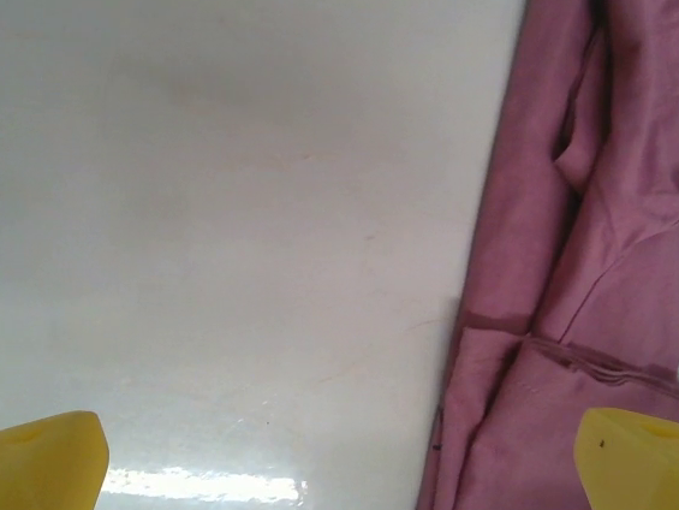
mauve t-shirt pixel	[596, 247]
